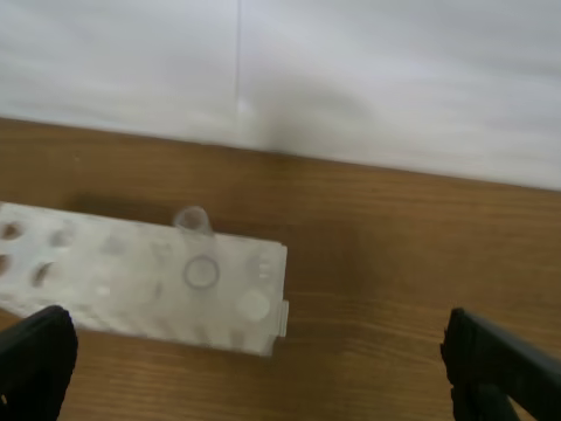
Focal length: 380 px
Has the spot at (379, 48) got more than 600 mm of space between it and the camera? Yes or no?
no
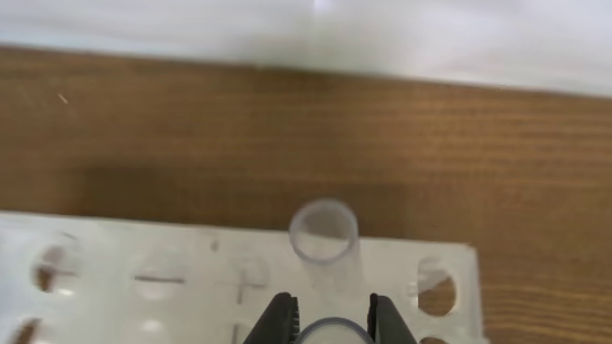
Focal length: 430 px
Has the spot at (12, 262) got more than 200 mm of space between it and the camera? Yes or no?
no
